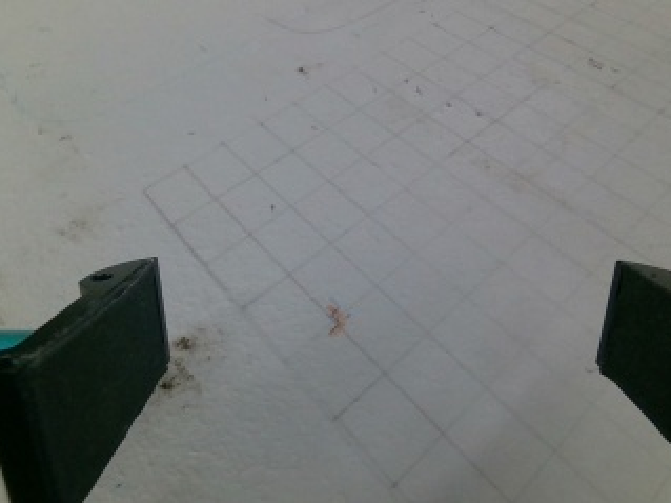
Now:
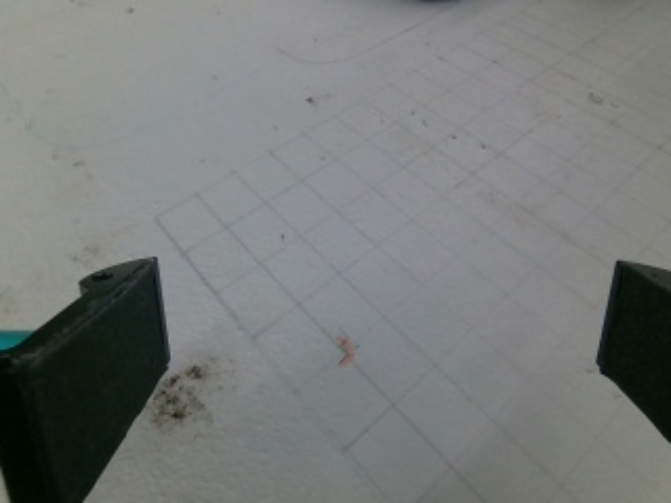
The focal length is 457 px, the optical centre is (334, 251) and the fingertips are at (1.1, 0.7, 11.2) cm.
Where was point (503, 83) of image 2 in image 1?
[500, 49]
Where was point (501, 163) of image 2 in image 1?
[497, 130]
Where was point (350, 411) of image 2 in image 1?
[340, 380]
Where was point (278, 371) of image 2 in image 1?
[268, 341]
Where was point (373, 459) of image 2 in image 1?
[363, 427]
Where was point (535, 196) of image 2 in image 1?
[531, 163]
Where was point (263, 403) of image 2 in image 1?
[253, 373]
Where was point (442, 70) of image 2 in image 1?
[437, 37]
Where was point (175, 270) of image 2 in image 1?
[163, 243]
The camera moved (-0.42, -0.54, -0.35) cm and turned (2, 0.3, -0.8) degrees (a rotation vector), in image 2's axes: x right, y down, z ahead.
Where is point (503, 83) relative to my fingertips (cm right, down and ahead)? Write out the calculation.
In image 1: (500, 49)
Lens distortion: small
Without the rotation = (500, 49) rotated by (-2, -0.3, 0.8) degrees = (498, 70)
Disparity in y = 70 - 83 = -13 px
Pixels from centre = 70 - 251 = -181 px
Depth = (focal length · move down - pixels from centre · move ahead) / disparity = (457 · (-0.54) - (-181) · (-0.35)) / (-13) = (-246.78 - 63.35) / (-13) = -310.13 / (-13) = 23.9 cm
Right of the camera = (x - centre x) · depth / focal length = (503 - 334) · 23.9 / 457 = 8.8 cm
Down from the camera = (y - centre y) · depth / focal length = (83 - 251) · 23.9 / 457 = -8.8 cm
Offset = (right, down, depth) - fingertips = (8.8, -8.8, 23.9) - (1.1, 0.7, 11.2) = (7.7, -9.5, 12.7) cm
Between the fingers? no
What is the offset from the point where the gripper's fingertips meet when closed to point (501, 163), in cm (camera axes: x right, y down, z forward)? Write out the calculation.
In image 1: (497, 130)
Lens distortion: small
Without the rotation = (497, 130) rotated by (-2, -0.3, 0.8) degrees = (494, 149)
Disparity in y = 149 - 163 = -14 px
Pixels from centre = 149 - 251 = -102 px
Depth = (focal length · move down - pixels from centre · move ahead) / disparity = (457 · (-0.54) - (-102) · (-0.35)) / (-14) = (-246.78 - 35.7) / (-14) = -282.48 / (-14) = 20.2 cm
Right of the camera = (x - centre x) · depth / focal length = (501 - 334) · 20.2 / 457 = 7.4 cm
Down from the camera = (y - centre y) · depth / focal length = (163 - 251) · 20.2 / 457 = -3.9 cm
Offset = (right, down, depth) - fingertips = (7.4, -3.9, 20.2) - (1.1, 0.7, 11.2) = (6.3, -4.6, 9.0) cm
Between the fingers? no
